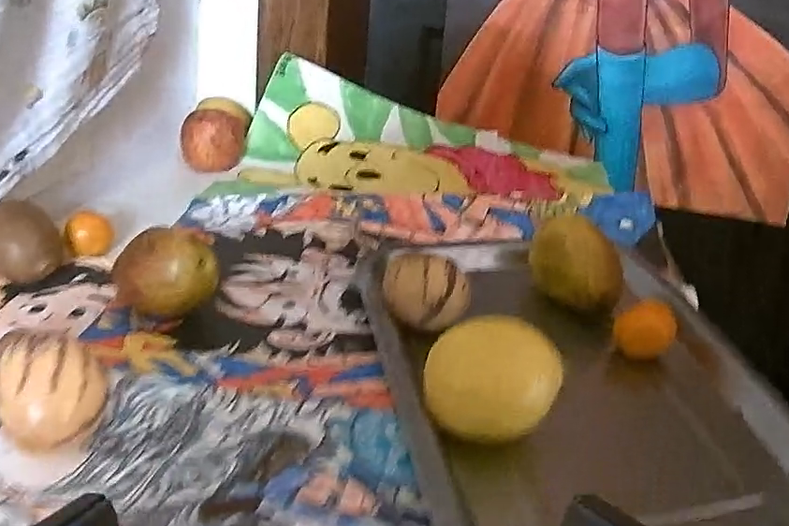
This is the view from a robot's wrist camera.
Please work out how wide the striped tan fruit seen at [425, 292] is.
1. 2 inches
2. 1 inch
1
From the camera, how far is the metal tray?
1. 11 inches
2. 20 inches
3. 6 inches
1
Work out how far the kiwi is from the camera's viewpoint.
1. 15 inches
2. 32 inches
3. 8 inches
1
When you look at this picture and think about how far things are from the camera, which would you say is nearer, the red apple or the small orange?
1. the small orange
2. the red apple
1
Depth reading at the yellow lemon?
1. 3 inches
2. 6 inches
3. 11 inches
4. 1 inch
3
